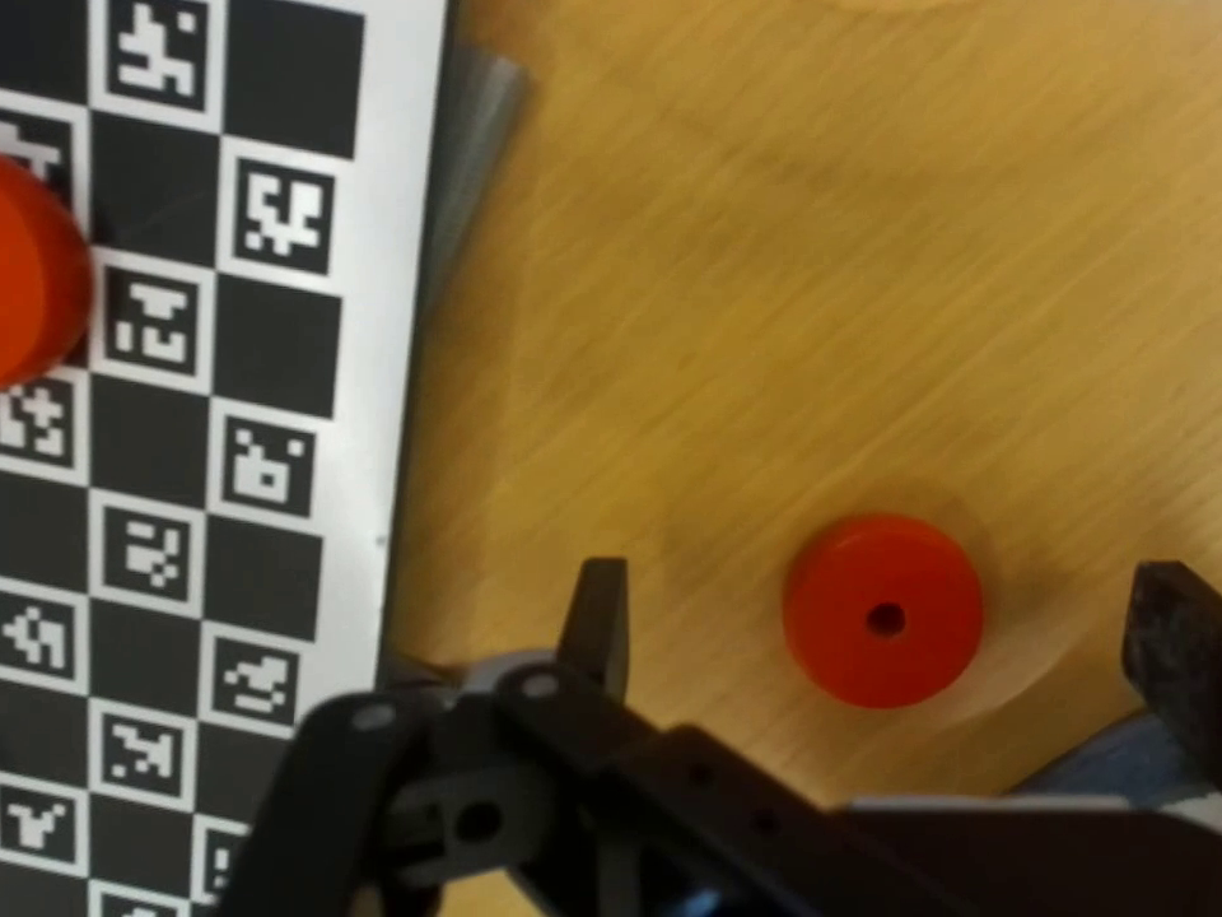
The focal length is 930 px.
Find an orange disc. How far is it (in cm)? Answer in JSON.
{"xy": [861, 585], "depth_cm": 16.9}
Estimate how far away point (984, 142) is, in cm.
15.5
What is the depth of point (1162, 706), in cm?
14.7
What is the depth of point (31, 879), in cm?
17.9
